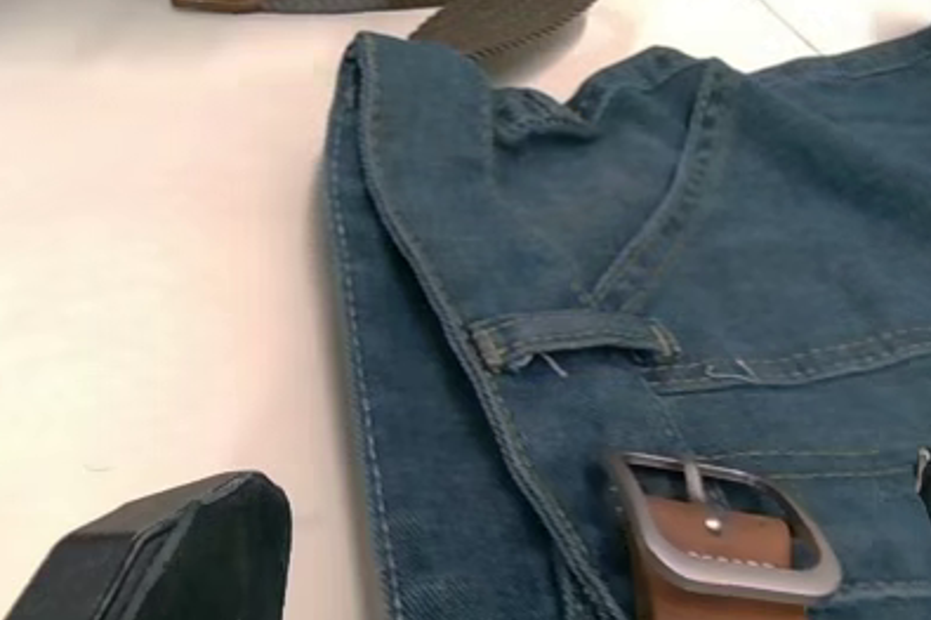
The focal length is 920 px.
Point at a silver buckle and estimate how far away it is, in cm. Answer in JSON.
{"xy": [715, 578], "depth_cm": 15.7}
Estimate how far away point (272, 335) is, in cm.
22.4
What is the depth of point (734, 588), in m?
0.158
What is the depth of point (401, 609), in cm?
16.3
